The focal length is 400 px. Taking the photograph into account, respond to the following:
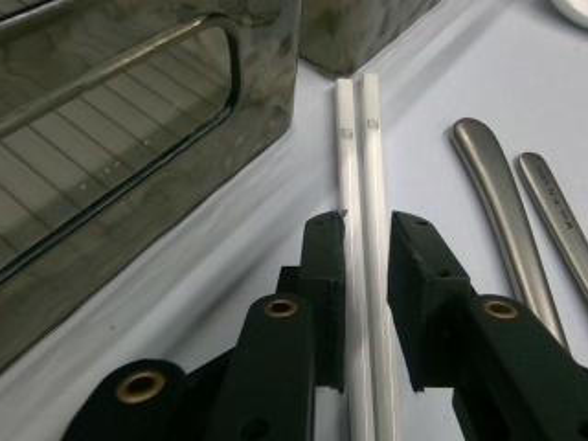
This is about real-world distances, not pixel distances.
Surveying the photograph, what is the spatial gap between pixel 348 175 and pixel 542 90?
0.382ft

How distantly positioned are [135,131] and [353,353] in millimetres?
113

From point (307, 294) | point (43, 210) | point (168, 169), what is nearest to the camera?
point (307, 294)

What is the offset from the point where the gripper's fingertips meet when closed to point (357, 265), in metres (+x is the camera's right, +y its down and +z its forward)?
(-0.001, 0.006, 0.008)

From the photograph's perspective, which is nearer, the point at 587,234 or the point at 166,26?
the point at 166,26

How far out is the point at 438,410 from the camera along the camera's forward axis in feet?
0.366

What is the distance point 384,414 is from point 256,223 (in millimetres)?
73

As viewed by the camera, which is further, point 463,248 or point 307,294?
point 463,248

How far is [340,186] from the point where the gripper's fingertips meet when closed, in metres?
0.042

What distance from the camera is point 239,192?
5.76 inches

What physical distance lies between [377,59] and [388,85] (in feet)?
0.057

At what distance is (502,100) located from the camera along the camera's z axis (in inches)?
7.04

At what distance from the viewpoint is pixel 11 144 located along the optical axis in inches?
5.83

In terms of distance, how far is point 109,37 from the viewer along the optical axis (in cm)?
7.8

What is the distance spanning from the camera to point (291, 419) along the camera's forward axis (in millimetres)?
48

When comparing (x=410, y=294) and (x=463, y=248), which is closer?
(x=410, y=294)

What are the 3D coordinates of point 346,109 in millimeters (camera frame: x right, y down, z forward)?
(22, -47, 166)

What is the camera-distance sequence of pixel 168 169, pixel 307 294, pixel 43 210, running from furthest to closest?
pixel 43 210
pixel 168 169
pixel 307 294

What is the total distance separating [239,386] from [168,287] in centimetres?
8.1

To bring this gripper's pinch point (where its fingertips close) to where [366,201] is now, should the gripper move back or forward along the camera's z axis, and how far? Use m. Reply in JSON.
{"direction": "forward", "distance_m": 0.034}

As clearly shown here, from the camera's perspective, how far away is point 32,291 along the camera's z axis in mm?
102

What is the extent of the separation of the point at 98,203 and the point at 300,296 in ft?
0.203

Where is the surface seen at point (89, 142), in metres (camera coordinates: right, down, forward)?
(-0.073, -0.028, 0.150)

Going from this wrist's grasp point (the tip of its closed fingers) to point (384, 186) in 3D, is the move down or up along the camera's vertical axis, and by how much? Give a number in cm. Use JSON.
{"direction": "up", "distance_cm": 2.1}

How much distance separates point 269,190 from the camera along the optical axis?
147 mm

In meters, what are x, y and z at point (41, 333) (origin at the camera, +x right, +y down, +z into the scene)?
(-0.068, 0.031, 0.115)

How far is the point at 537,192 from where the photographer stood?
14.9 cm
